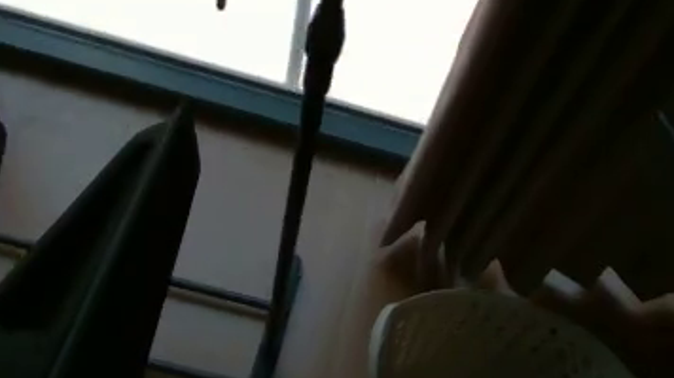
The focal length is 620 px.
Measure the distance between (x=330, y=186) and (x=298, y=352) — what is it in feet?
1.229

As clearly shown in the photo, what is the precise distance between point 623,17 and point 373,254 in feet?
2.268

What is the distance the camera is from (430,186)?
3.966ft

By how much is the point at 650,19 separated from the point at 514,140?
0.315 metres

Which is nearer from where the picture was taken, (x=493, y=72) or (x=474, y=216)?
(x=493, y=72)

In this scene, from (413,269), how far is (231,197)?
0.415m

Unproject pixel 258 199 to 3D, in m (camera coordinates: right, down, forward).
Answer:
(-0.164, 0.022, 1.318)

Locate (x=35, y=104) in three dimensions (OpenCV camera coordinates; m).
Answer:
(-0.641, -0.180, 1.332)

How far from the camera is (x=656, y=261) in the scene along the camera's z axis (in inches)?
55.46

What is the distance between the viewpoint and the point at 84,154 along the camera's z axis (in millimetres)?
1292

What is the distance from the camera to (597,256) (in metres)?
1.412

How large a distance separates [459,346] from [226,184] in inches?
23.04

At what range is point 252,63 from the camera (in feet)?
4.941

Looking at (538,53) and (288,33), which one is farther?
(288,33)

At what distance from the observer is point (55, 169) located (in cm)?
126.4

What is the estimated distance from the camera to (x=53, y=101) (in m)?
1.344

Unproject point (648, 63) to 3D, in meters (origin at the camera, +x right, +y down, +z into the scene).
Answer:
(0.486, -0.196, 0.915)

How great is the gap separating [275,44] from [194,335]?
0.716 m

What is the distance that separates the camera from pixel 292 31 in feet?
4.745

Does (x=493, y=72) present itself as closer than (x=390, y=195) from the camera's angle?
Yes

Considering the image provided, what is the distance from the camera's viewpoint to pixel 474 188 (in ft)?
3.902
